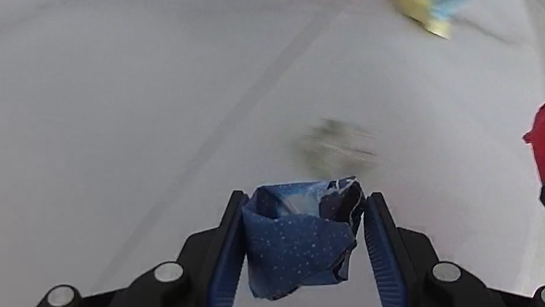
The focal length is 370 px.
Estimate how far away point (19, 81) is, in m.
0.198
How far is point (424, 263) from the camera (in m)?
0.080
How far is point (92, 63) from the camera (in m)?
0.216
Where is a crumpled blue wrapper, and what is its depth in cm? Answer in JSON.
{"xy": [298, 246], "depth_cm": 9.7}
